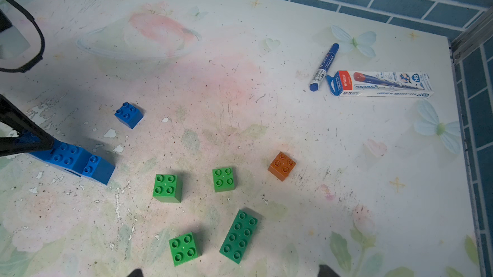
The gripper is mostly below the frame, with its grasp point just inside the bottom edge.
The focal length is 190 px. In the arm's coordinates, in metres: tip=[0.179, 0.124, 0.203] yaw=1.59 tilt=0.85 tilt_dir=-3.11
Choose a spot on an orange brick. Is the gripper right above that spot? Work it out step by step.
Orange brick: at (282, 165)
Spot straight below the gripper: (227, 257)
Error right in the picture ≈ 0.086 m
Error up in the picture ≈ 0.126 m
Picture right, in the arm's axes = (cos(yaw), sin(yaw)) = (cos(1.59), sin(1.59)) = (-0.019, 1.000)
Picture up, in the arm's axes = (-sin(yaw), cos(yaw)) = (-1.000, -0.019)
Move = error right × picture right + error up × picture up = 0.086 × (-0.019, 1.000) + 0.126 × (-1.000, -0.019) = (-0.128, 0.084) m
Target = tip + move = (0.179, 0.124) + (-0.128, 0.084) = (0.051, 0.208) m
Distance to move = √((-0.128)² + 0.084²) = 0.153 m
Lined up (within 0.02 m)? 0.153 ≥ 0.02, so no
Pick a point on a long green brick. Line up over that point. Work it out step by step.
Long green brick: at (239, 237)
Spot straight below the gripper: (227, 257)
Error right in the picture ≈ 0.016 m
Error up in the picture ≈ 0.025 m
Picture right, in the arm's axes = (cos(yaw), sin(yaw)) = (cos(1.59), sin(1.59)) = (-0.019, 1.000)
Picture up, in the arm's axes = (-sin(yaw), cos(yaw)) = (-1.000, -0.019)
Move = error right × picture right + error up × picture up = 0.016 × (-0.019, 1.000) + 0.025 × (-1.000, -0.019) = (-0.025, 0.016) m
Target = tip + move = (0.179, 0.124) + (-0.025, 0.016) = (0.154, 0.140) m
Distance to move = √((-0.025)² + 0.016²) = 0.030 m
Lined up before the move (within 0.02 m)? 0.030 ≥ 0.02, so no
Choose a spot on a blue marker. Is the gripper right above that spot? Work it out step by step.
Blue marker: at (323, 67)
Spot straight below the gripper: (227, 257)
Error right in the picture ≈ 0.185 m
Error up in the picture ≈ 0.320 m
Picture right, in the arm's axes = (cos(yaw), sin(yaw)) = (cos(1.59), sin(1.59)) = (-0.019, 1.000)
Picture up, in the arm's axes = (-sin(yaw), cos(yaw)) = (-1.000, -0.019)
Move = error right × picture right + error up × picture up = 0.185 × (-0.019, 1.000) + 0.320 × (-1.000, -0.019) = (-0.324, 0.179) m
Target = tip + move = (0.179, 0.124) + (-0.324, 0.179) = (-0.145, 0.303) m
Distance to move = √((-0.324)² + 0.179²) = 0.370 m
Lined up (within 0.02 m)? 0.370 ≥ 0.02, so no
